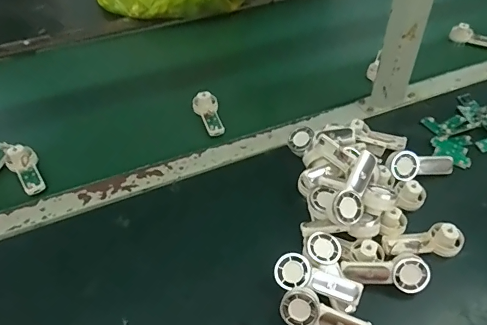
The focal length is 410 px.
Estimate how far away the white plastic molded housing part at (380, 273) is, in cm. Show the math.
Edges: (341, 261), (430, 280)
Physical size: about 10.0 cm
Size in pixels = sqrt((430 - 341)^2 + (280 - 261)^2) = 91 px
Distance from the camera = focal length * physical size / size in pixels = 410 * 10.0 / 91 = 45.1 cm
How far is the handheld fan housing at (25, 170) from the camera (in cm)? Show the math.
Edges: (10, 145), (43, 191)
Physical size: about 7.9 cm
Size in pixels = sqrt((43 - 10)^2 + (191 - 145)^2) = 57 px
Distance from the camera = focal length * physical size / size in pixels = 410 * 7.9 / 57 = 56.8 cm
